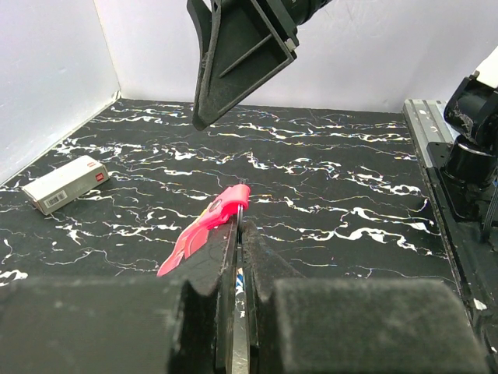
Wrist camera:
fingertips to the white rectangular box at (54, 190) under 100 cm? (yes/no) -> yes
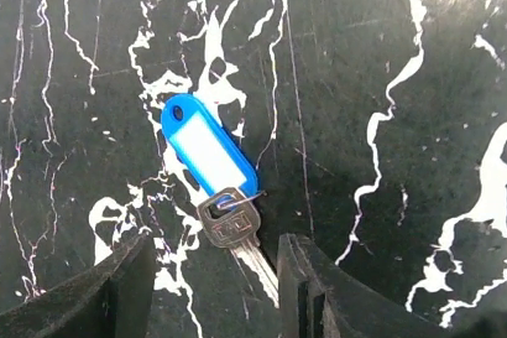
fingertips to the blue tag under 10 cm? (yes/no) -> yes
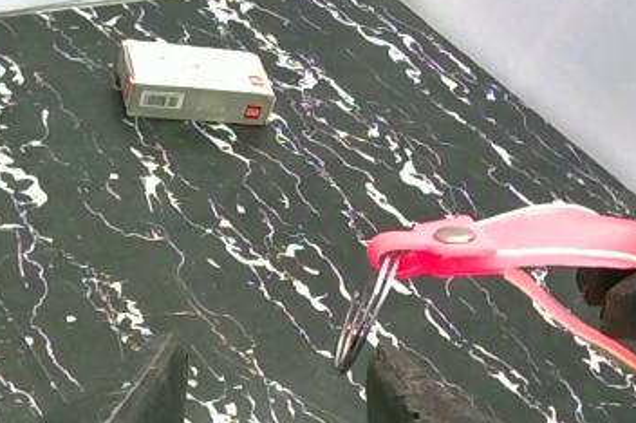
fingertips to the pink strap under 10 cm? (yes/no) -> yes
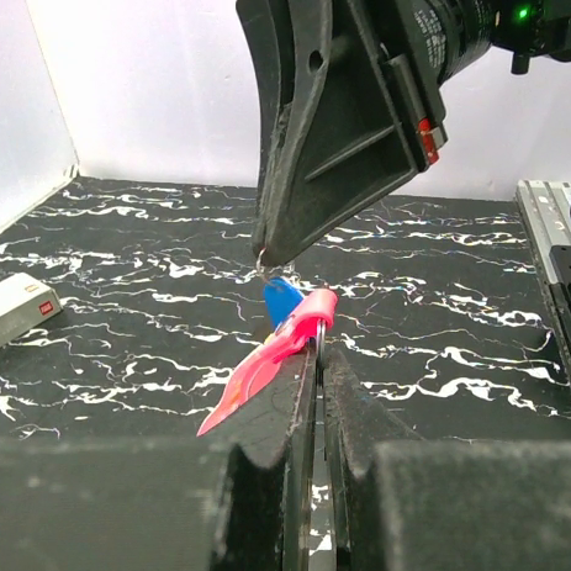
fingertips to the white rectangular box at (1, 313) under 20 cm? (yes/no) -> no
